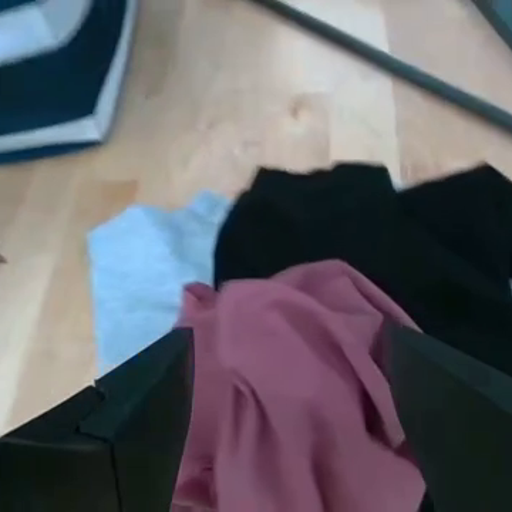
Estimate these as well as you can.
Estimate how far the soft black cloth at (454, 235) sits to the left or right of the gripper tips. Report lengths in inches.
Right by 3.6 in
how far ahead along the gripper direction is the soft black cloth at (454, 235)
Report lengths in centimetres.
11.6 cm
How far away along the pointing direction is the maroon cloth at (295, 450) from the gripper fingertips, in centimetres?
4.3 cm
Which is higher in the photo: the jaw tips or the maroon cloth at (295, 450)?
The jaw tips
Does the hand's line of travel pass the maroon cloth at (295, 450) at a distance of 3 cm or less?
Nope
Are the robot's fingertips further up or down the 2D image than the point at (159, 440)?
Up
